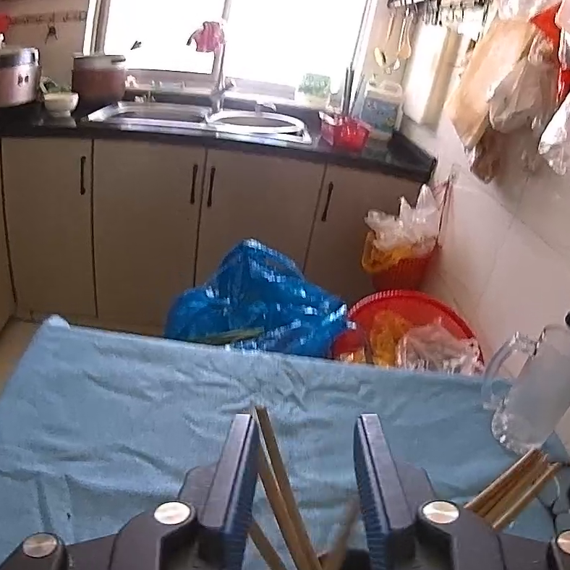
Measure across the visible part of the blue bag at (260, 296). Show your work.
True size ≈ 29.7 cm
Edges: (195, 287), (348, 309)
Apparent size = sqrt((348 - 195)^2 + (309 - 287)^2) = 155 px
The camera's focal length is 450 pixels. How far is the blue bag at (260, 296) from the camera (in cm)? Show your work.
Distance = focal length * true size / apparent size = 450 * 29.7 / 155 = 86.2 cm
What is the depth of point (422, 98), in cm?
135.0
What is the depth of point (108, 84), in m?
1.382
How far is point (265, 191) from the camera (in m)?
1.337
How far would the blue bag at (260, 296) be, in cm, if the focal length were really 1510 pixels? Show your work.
Distance = focal length * true size / apparent size = 1510 * 29.7 / 155 = 289.3 cm
